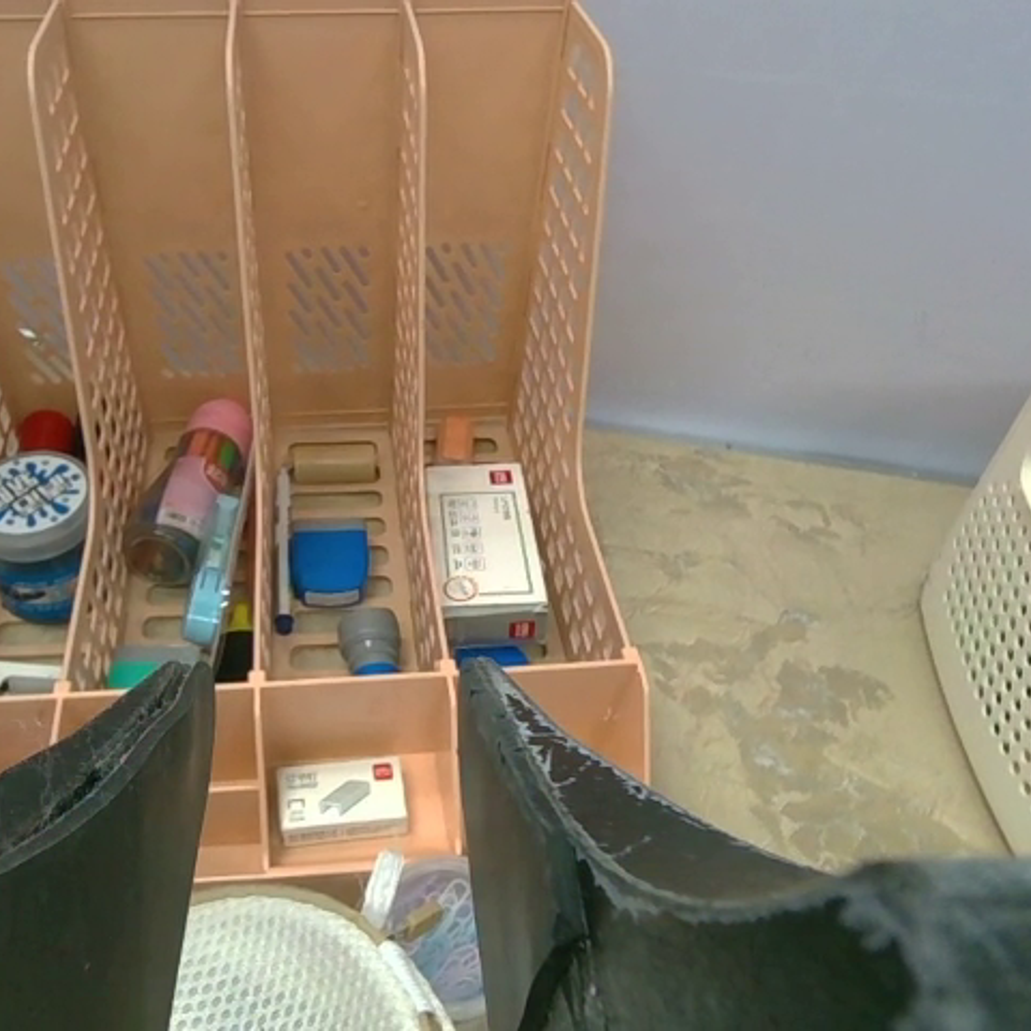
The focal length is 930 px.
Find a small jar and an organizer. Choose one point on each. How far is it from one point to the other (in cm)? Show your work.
Small jar: at (28, 499), depth ≈ 47.0 cm
Organizer: at (211, 198), depth ≈ 49.1 cm
Difference in the image plane ≈ 18.4 cm
Depth difference = 49.1 - 47.0 = 2.1 cm
Straight-line distance = sqrt(difference in the image plane^2 + depth difference^2) = sqrt(18.4^2 + 2.1^2) = 18.5 cm
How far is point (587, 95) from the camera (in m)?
0.415
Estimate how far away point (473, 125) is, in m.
0.473
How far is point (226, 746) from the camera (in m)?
0.390
